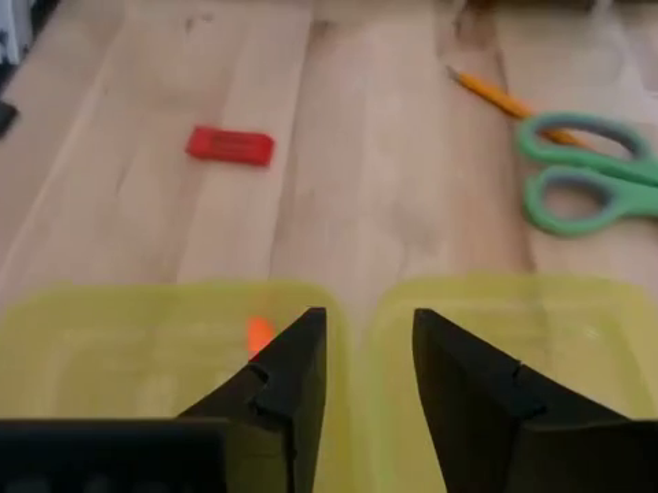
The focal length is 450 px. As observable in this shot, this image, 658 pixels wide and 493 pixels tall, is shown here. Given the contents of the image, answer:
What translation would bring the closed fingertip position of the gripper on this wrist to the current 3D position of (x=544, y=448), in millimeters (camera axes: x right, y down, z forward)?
(15, 5, -56)

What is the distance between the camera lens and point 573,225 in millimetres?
233

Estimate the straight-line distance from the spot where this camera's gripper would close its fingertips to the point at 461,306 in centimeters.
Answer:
11.8

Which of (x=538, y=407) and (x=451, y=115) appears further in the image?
(x=451, y=115)

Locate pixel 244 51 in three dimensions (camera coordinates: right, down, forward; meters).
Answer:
(-0.058, -0.134, 0.308)

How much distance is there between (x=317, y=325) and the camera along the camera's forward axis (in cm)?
9.5

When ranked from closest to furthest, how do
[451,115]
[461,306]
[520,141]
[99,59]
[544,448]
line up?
[544,448]
[461,306]
[520,141]
[451,115]
[99,59]

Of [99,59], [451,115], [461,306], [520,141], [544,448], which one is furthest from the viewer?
[99,59]

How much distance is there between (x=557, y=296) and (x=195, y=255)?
0.181 meters

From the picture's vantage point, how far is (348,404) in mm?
191

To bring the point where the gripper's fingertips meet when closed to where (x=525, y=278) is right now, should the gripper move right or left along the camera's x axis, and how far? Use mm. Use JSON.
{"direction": "right", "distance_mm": 87}

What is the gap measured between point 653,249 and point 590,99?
0.111m

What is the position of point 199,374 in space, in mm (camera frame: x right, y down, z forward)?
(-58, 57, 198)

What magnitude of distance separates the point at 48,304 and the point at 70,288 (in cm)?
1.2

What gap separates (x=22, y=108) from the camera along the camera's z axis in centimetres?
28.0

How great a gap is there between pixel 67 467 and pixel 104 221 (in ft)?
0.740

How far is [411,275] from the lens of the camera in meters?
0.222

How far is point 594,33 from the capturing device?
1.054ft

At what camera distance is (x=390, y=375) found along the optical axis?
0.647ft

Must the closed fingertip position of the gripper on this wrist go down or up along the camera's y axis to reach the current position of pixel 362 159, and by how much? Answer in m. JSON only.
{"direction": "up", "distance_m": 0.070}

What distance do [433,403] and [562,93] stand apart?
0.888 feet

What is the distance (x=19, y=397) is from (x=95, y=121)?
6.52 inches

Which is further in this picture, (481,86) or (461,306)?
(481,86)

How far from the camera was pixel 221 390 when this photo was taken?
2.60 inches

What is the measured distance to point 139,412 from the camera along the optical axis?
19.0 cm

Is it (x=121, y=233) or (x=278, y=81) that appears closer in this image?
(x=121, y=233)

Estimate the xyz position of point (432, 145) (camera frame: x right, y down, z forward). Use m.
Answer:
(0.061, -0.060, 0.265)
